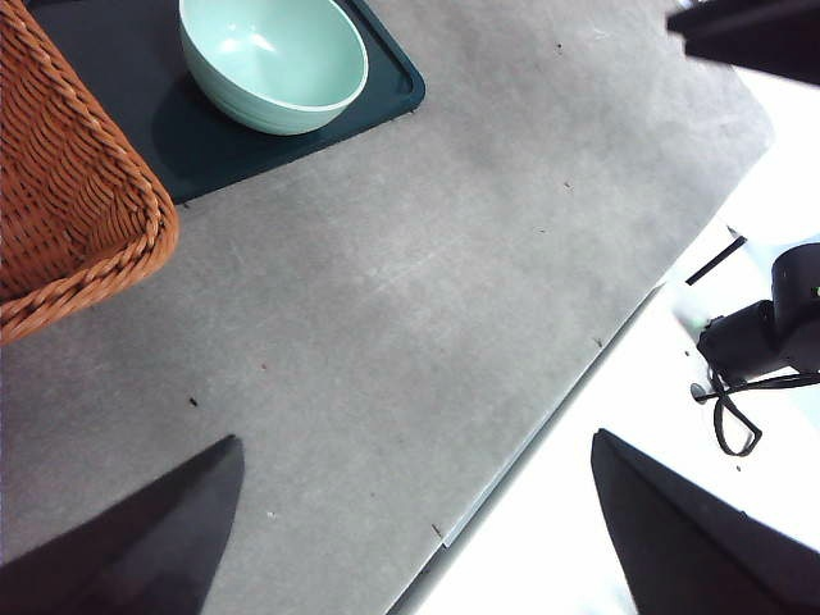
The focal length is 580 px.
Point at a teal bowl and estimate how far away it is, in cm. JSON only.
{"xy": [279, 64], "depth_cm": 42.8}
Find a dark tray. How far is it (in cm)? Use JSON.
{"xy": [121, 44], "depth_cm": 37.6}
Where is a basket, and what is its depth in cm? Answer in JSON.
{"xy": [90, 224], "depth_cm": 29.8}
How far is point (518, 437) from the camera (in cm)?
40.4
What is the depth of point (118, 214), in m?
0.284
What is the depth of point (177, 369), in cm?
31.5
